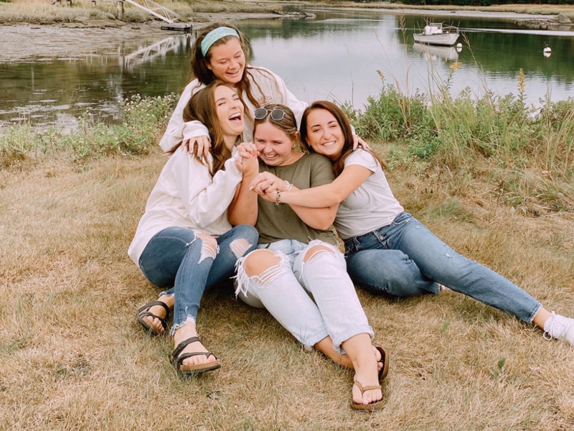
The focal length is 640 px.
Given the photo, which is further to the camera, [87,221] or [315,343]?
[87,221]

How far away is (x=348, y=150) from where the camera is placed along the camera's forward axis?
336cm

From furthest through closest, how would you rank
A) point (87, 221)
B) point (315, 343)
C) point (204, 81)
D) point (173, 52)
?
point (173, 52), point (87, 221), point (204, 81), point (315, 343)

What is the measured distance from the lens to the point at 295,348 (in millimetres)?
3029

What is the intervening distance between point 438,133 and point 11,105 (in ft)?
32.8

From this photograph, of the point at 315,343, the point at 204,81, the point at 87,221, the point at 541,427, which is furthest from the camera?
the point at 87,221

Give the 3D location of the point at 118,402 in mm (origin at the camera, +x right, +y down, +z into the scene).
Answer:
(-672, 744, 2559)

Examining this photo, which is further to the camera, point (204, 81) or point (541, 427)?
point (204, 81)

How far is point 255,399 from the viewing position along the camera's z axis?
103 inches

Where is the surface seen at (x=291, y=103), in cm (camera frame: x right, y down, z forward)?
(3, -72, 409)

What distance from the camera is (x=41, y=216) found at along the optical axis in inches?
193

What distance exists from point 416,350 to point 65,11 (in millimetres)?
36518

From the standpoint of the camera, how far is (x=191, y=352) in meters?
2.74

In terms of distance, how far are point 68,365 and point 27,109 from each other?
11.3 meters

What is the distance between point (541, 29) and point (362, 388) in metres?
49.3

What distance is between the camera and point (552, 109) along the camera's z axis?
6675 millimetres

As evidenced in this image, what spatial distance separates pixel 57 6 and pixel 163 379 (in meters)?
38.0

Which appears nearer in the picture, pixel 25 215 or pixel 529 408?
pixel 529 408

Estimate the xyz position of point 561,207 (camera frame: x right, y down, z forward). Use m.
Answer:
(2.37, -0.07, 5.46)

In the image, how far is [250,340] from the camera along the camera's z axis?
3.14 m

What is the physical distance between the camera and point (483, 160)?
6183mm

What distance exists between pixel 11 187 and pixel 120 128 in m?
1.99

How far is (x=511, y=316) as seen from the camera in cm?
322
